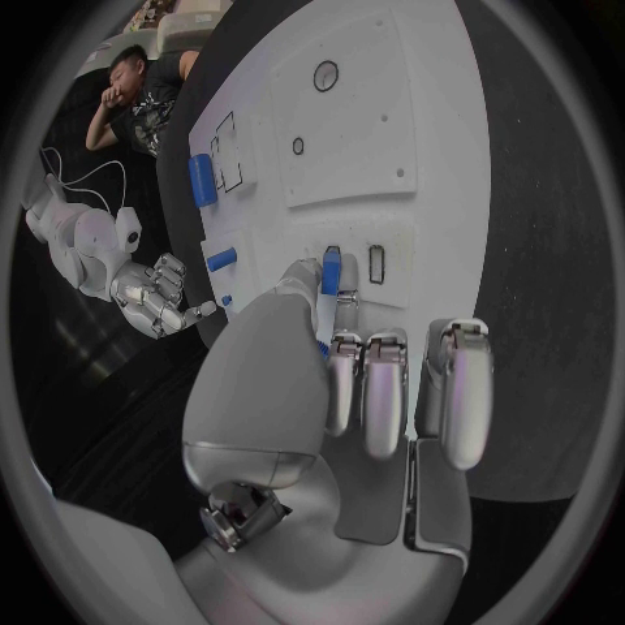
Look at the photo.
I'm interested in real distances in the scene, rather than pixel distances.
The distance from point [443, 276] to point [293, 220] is 13.7cm.
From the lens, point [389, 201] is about 11.0cm away.
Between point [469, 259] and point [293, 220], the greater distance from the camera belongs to point [293, 220].
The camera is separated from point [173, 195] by 34.3cm.
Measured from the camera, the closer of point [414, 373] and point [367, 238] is point [367, 238].
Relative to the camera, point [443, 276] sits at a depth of 10.7cm.
